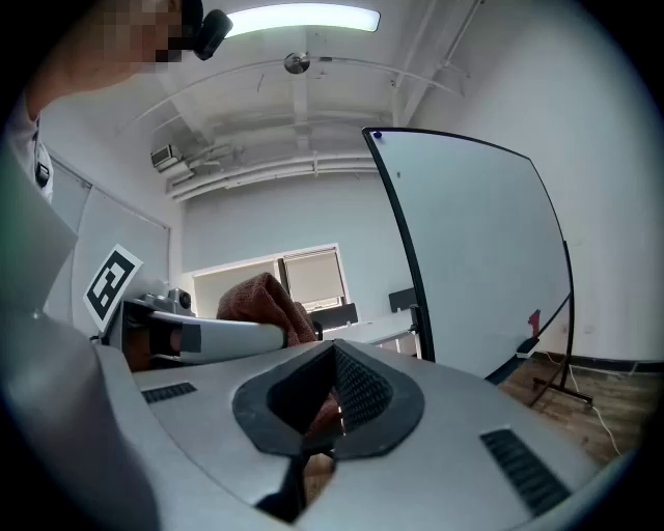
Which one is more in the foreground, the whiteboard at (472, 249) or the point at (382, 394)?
the point at (382, 394)
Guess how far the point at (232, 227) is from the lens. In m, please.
1.9 m
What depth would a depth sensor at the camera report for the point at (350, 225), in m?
2.1 m
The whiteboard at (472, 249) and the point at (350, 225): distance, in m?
1.8 m
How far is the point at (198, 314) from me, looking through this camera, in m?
1.8 m
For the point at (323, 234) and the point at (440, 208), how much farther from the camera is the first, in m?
1.7 m
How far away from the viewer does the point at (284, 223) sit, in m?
2.0 m
